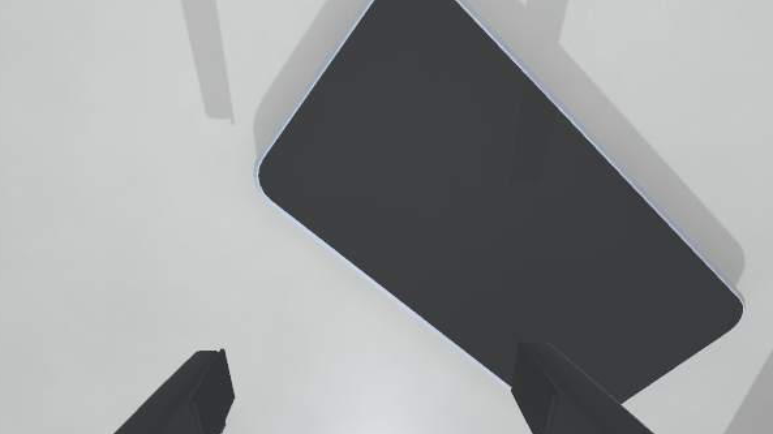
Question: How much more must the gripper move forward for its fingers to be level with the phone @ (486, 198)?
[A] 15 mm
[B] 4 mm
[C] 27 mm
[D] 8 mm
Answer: C

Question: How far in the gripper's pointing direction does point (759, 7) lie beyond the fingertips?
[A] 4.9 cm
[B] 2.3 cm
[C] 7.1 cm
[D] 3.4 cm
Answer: D

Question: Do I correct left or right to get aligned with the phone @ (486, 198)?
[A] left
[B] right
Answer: B

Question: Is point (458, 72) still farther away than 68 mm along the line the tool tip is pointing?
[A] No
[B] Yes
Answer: A

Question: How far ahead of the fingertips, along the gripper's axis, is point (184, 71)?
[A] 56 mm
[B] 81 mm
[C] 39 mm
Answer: C

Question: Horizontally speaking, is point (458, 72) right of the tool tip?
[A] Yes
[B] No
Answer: A

